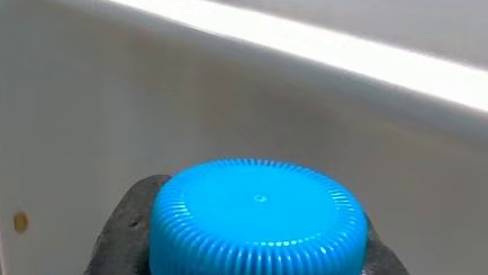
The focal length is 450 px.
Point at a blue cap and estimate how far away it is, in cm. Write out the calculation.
Pixel: (259, 239)
Edges: (150, 247), (360, 270)
Apparent span = √((360 − 150)² + (270 − 247)²) = 211 px
Actual span ≈ 3.0 cm
Distance = focal length × actual span / apparent span = 450 × 3.0 / 211 = 6.4 cm
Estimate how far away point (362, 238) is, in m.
0.064
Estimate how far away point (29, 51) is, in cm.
22.4
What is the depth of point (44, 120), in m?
0.250
